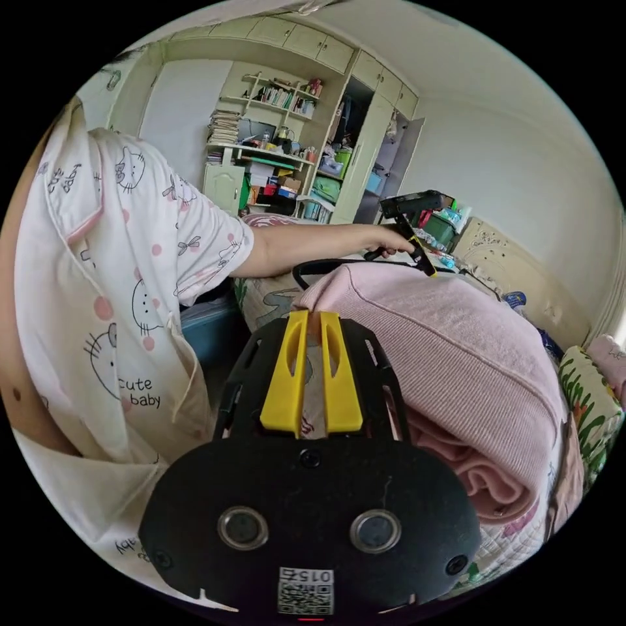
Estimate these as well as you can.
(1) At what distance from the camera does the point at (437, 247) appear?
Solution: 194.7 cm
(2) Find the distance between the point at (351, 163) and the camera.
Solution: 220.4 cm
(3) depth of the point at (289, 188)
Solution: 221.4 cm
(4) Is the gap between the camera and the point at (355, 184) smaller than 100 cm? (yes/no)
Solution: no
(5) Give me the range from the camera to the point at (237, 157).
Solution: 159.8 cm
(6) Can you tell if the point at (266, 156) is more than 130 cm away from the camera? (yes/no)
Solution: yes
